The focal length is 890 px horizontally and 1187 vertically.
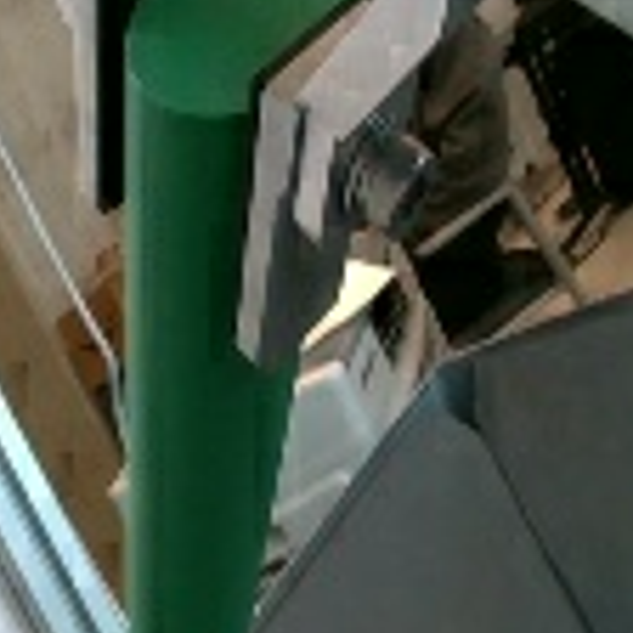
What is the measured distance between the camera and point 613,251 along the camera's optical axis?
2892mm

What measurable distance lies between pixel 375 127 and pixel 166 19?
0.125 ft

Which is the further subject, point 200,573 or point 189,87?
point 200,573

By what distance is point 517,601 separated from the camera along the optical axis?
52.5 centimetres

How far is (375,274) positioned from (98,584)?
0.77 meters

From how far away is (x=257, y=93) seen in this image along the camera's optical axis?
0.405 feet

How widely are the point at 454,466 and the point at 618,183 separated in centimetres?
273.2

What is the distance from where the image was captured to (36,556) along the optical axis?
1.572ft

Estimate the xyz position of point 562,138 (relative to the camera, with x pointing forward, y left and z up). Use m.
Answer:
(3.215, -0.803, 0.439)

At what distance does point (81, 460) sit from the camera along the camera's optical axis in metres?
2.62

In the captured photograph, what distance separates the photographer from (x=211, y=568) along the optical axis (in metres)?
0.18

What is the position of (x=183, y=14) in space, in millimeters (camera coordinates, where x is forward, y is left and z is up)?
(132, 20, 33)

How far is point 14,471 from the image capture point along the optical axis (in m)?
0.48

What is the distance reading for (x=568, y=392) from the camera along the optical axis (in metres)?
0.56

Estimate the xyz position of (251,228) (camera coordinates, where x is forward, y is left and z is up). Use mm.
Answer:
(125, 9, 9)

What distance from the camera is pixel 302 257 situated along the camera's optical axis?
126 millimetres

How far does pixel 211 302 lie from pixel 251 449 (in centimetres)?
3.4

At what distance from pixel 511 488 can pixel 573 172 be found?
2.78 metres

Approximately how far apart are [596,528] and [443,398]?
12.8cm
